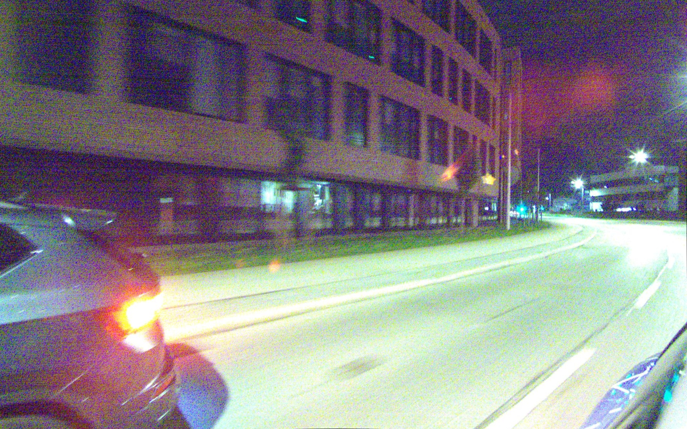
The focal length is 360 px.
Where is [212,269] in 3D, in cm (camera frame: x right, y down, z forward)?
(-302, 136, 850)

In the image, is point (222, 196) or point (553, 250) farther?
point (222, 196)

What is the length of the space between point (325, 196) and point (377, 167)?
365cm

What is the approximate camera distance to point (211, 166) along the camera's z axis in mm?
13983

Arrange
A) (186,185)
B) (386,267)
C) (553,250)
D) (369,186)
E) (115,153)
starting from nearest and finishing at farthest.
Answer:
1. (386,267)
2. (115,153)
3. (553,250)
4. (186,185)
5. (369,186)

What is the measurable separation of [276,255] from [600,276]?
8.15 meters

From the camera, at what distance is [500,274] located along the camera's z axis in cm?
862

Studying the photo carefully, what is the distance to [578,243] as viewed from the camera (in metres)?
16.1

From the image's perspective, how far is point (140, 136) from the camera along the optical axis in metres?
10.8

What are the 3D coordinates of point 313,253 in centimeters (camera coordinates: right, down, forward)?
(-77, 127, 1083)

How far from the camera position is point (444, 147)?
23.3 meters

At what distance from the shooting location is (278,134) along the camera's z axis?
455 inches

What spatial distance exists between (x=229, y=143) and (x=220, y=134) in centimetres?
44

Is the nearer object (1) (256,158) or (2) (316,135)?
(1) (256,158)

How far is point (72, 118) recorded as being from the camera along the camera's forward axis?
9.70 meters

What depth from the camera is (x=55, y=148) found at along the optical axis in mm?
10700

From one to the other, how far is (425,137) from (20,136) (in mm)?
18029

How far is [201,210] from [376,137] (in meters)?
9.01

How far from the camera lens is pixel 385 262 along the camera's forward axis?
9.35 metres

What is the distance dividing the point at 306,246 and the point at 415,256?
3.71 metres

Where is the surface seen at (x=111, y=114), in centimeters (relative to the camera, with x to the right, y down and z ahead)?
(-658, -268, 1027)

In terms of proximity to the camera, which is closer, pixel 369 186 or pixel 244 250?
pixel 244 250

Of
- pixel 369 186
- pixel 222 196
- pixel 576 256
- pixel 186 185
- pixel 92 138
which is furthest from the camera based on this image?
pixel 369 186
